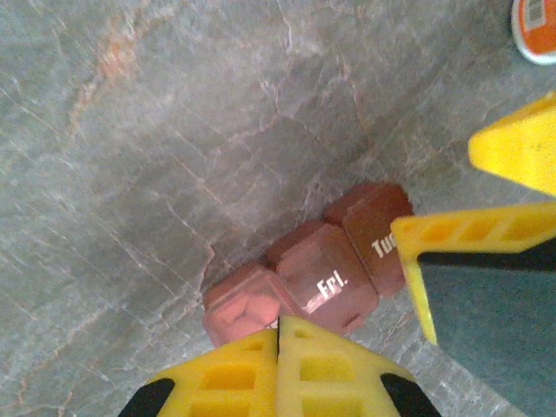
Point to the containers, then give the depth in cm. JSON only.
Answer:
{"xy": [323, 281], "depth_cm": 12.0}

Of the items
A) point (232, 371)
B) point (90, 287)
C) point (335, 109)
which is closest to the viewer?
point (232, 371)

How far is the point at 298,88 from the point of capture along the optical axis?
13.3 centimetres

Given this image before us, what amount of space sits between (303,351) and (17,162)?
0.344 ft

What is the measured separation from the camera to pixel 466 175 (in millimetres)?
164

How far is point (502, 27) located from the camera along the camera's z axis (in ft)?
0.525

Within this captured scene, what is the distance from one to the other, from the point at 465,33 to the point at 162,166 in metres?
0.146

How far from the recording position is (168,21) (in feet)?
0.381

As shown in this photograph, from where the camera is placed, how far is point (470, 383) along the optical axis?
181mm

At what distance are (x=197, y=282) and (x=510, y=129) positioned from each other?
0.444 ft

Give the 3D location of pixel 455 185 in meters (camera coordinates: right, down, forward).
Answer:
(0.087, -0.011, 0.162)

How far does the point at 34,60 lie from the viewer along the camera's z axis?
0.106 meters

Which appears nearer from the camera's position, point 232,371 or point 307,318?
point 232,371

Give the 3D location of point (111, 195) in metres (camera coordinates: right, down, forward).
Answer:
(-0.056, -0.005, 0.117)

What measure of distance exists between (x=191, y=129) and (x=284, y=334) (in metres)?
0.080

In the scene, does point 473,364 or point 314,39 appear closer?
point 473,364

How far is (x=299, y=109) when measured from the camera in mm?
134

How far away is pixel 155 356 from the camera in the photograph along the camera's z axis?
12.8 cm
